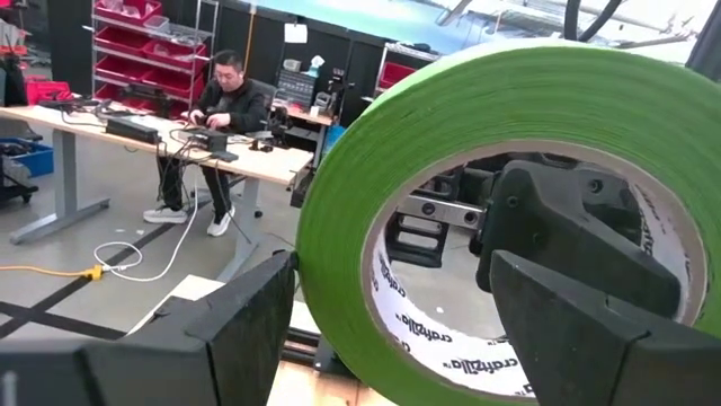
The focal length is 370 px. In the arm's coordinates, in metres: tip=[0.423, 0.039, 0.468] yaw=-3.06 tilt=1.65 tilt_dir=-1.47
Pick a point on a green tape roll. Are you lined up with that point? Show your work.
Green tape roll: at (536, 94)
Spot straight below the gripper: (389, 297)
Gap right in the image ≈ 0.012 m
Gap up in the image ≈ -0.026 m (measured in the arm's xy plane; from this camera angle, the point appears above the landing spot)
Image right, in the arm's axes = (cos(yaw), sin(yaw)) = (cos(-3.06), sin(-3.06)) = (-0.997, -0.082)
Image up, in the arm's axes = (-sin(yaw), cos(yaw)) = (0.082, -0.997)
Move = gap right × image right + gap up × image up = 0.012 × (-0.997, -0.082) + (-0.026) × (0.082, -0.997) = (-0.014, 0.025) m
New position = tip + move = (0.423, 0.039) + (-0.014, 0.025) = (0.409, 0.064) m
Distance to move = √((-0.014)² + 0.025²) = 0.029 m
Lined up (within 0.02 m)? 0.029 ≥ 0.02, so no
